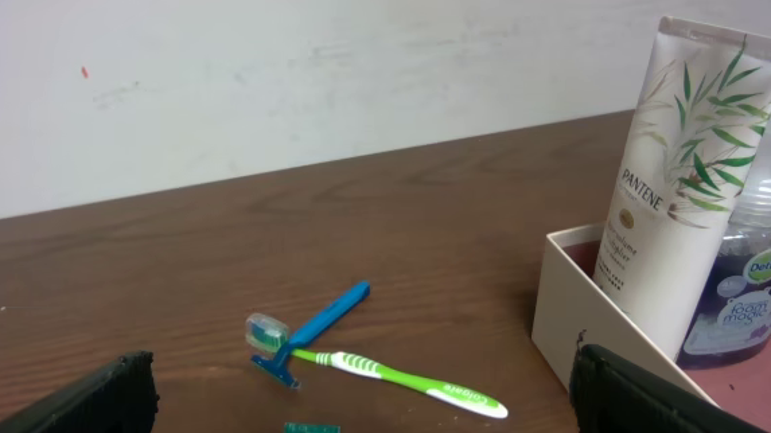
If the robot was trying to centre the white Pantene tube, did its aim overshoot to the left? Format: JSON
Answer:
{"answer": "yes"}
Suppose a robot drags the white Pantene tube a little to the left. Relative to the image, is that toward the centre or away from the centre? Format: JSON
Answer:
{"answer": "toward the centre"}
